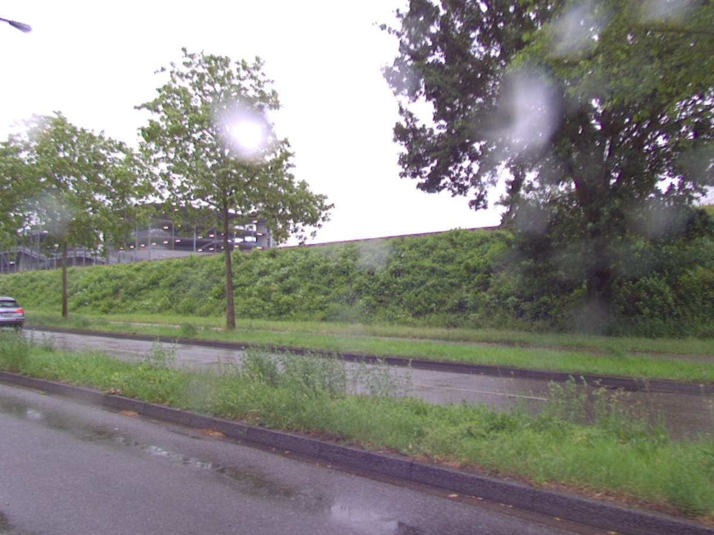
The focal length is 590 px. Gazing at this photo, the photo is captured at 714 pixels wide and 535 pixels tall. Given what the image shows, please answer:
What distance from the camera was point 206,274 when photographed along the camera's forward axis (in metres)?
49.3

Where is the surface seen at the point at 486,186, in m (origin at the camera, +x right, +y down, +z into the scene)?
(5.46, -3.31, 24.79)

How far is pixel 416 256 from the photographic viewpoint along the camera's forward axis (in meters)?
36.3

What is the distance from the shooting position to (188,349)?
68.3 feet

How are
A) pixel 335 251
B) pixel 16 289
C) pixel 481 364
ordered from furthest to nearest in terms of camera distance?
pixel 16 289 > pixel 335 251 > pixel 481 364

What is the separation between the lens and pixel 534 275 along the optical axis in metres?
25.3

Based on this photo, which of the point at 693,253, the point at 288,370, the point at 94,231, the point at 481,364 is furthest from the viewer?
the point at 94,231

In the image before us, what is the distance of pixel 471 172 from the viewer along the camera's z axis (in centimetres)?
2477

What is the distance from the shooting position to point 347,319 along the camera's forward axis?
107ft

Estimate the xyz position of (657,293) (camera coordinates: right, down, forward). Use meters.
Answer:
(12.22, 1.06, 23.91)

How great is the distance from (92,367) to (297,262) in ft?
111

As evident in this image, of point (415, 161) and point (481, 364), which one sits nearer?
point (481, 364)

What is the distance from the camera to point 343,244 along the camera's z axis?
44.4 metres

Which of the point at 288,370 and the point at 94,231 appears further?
the point at 94,231

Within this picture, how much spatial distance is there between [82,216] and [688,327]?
2736 cm

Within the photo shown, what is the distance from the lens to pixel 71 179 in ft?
103

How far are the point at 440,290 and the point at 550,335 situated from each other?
8254 mm

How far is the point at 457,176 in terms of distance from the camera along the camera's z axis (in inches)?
994

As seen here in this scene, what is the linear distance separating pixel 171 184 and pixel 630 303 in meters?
19.4

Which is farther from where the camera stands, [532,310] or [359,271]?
[359,271]

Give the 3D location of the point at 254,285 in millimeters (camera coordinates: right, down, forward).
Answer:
(-7700, 1291, 43886)

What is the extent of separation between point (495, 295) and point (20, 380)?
23253 millimetres

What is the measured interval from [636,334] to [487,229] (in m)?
16.8
